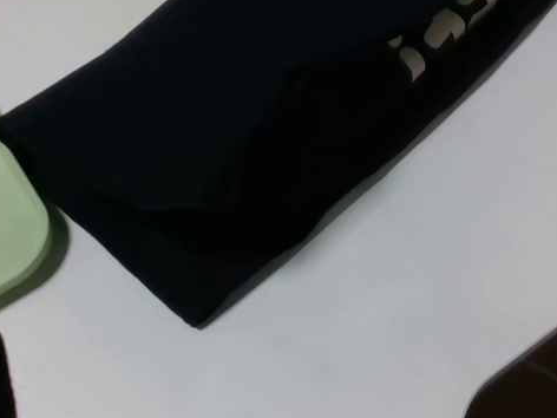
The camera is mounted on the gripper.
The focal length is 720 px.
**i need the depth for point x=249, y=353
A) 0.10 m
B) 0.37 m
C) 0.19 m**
B)

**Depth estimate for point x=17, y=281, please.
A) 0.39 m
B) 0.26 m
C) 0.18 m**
A)

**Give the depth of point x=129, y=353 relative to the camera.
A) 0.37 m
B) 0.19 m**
A)

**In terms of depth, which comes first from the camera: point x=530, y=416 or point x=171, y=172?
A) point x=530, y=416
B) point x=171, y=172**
A)

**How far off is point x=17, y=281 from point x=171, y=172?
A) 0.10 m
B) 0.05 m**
A)

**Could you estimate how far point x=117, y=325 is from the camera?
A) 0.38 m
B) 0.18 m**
A)

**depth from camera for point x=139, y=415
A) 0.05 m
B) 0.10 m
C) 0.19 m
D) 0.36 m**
D)

